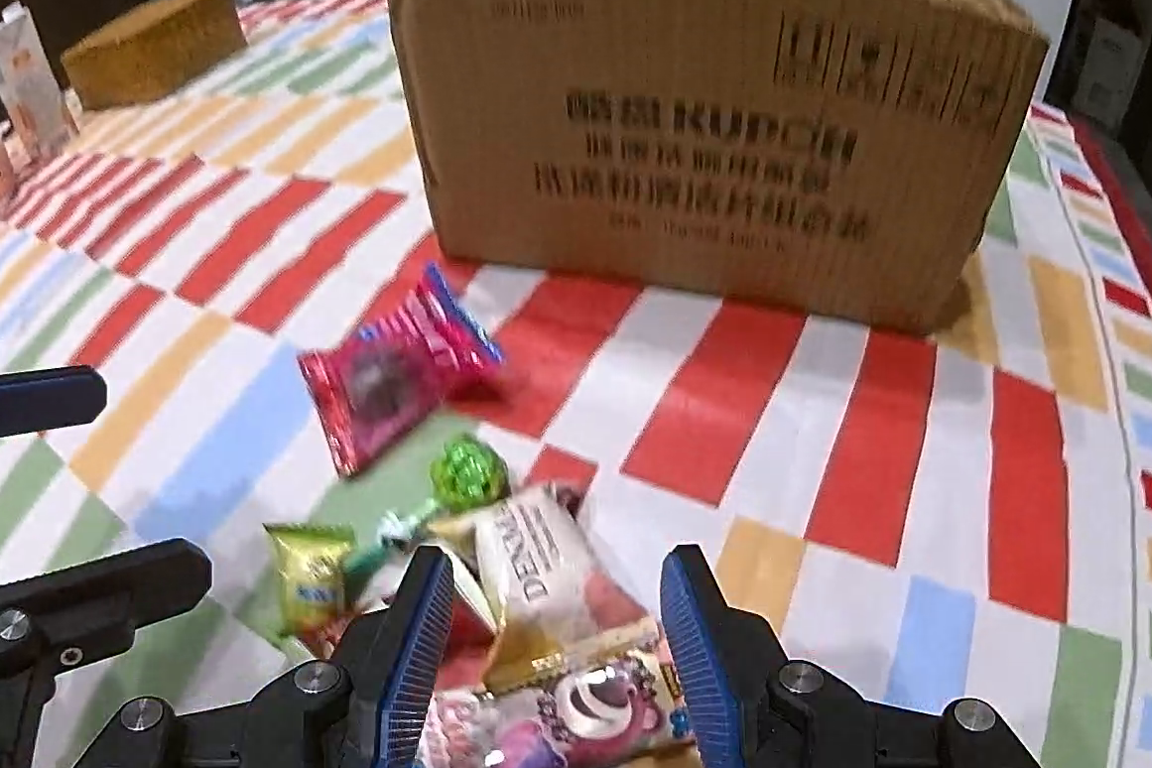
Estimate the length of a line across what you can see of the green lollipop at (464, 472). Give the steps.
True span ≈ 2.5 cm
Opposite edges: (430, 479), (505, 464)
Span in the image = √((505 − 430)² + (479 − 464)²) = 76 px
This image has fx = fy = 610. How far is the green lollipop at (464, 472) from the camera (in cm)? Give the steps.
Distance = focal length × true span ÷ span in the image = 610 × 2.5 ÷ 76 = 20.1 cm
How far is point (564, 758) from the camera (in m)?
0.15
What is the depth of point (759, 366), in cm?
23.7
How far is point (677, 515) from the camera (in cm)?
20.1
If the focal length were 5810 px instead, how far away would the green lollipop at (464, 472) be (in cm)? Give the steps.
Distance = focal length × true span ÷ span in the image = 5810 × 2.5 ÷ 76 = 191.1 cm
